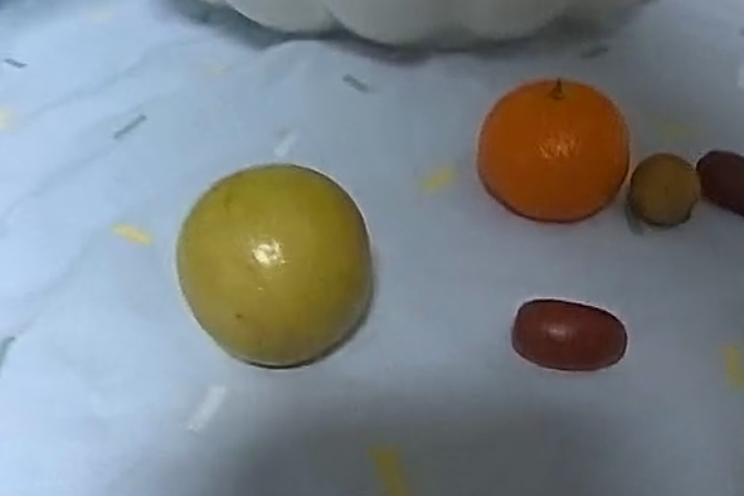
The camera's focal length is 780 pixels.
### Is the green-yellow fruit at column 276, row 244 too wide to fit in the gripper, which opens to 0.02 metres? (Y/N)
Y

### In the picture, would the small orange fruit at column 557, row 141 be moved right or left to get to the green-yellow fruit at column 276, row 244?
left

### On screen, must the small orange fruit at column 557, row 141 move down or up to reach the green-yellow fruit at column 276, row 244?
down

